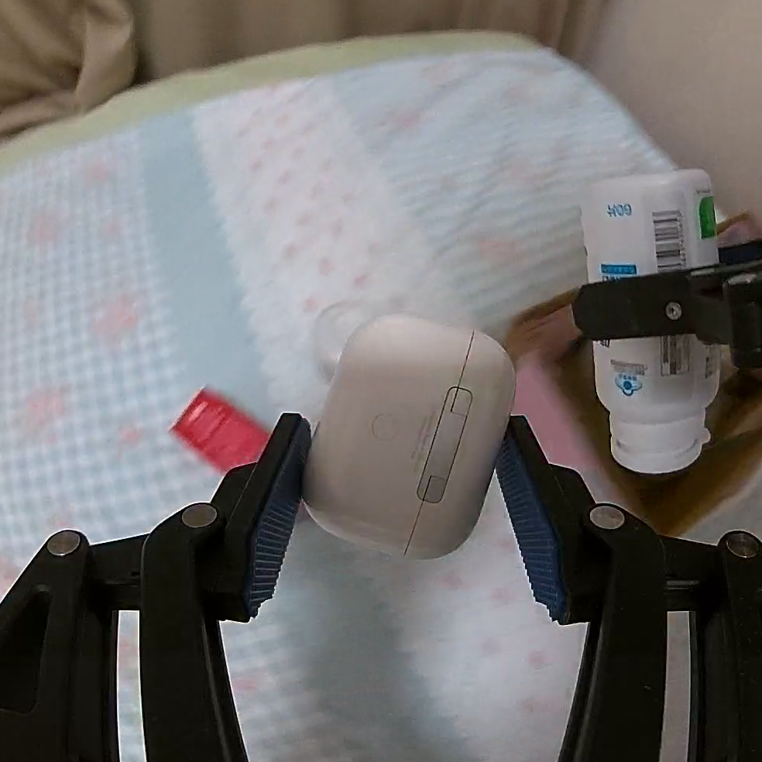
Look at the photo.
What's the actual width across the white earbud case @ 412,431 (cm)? Roughly 4.3 centimeters.
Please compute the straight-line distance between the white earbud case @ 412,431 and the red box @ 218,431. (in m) About 0.211 meters, straight-line.
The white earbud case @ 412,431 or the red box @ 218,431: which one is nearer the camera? That would be the white earbud case.
